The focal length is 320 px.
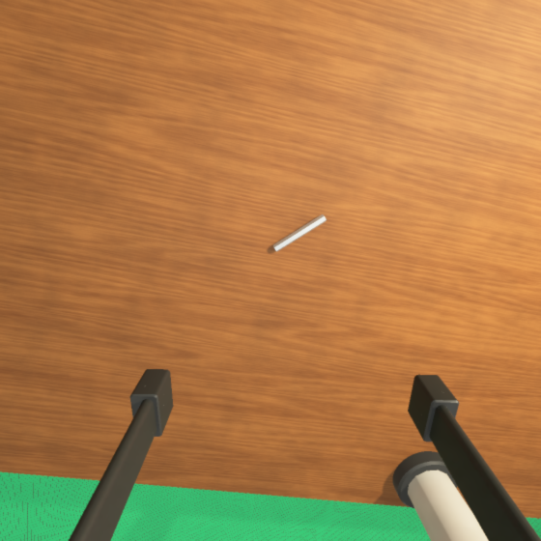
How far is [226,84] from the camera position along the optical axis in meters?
0.316

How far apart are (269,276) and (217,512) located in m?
1.863

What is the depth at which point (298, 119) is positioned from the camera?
33.0cm

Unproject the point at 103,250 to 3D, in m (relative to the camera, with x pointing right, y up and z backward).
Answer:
(-0.182, 0.022, -0.354)

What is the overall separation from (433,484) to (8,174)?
62.6 cm

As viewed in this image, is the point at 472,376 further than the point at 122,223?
Yes

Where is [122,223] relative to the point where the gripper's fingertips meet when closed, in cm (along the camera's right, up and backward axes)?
(-16.7, 9.7, -22.2)

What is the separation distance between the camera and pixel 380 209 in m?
0.363

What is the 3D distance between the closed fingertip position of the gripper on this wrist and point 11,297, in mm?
380

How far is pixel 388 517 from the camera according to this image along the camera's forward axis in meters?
1.813

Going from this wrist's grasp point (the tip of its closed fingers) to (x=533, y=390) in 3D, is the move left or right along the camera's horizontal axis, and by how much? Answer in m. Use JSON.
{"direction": "right", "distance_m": 0.360}

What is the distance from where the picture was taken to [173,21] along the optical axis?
29.8 centimetres

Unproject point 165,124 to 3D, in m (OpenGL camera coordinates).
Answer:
(-0.104, 0.146, -0.322)

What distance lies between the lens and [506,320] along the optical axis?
1.366 ft

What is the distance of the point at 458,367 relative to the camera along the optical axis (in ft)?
1.417

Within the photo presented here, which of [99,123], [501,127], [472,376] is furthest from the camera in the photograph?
[472,376]

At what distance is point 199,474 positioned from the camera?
0.452 metres

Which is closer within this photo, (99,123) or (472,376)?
(99,123)

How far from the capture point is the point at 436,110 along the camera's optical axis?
1.106 feet

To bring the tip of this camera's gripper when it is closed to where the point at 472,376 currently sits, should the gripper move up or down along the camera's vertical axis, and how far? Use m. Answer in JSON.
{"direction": "down", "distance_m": 0.097}

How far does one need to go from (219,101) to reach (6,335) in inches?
13.98

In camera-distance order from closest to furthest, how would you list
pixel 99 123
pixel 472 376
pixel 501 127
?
1. pixel 99 123
2. pixel 501 127
3. pixel 472 376

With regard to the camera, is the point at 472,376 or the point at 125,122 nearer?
the point at 125,122

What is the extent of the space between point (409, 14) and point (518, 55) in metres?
0.122

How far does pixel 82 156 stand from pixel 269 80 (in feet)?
0.659

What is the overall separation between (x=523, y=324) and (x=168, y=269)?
1.481 feet

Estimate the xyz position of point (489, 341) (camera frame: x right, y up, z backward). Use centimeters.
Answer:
(28.6, -9.3, -42.4)
